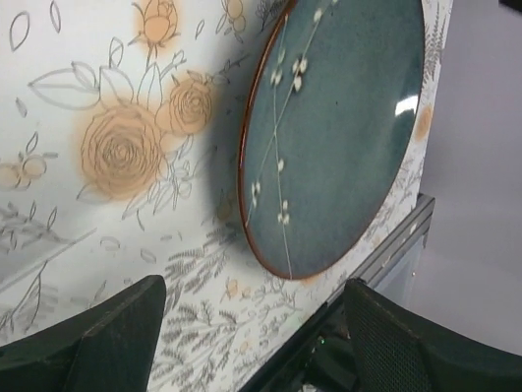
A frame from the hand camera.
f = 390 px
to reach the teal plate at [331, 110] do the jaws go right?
yes

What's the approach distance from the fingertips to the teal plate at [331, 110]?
6.3 in

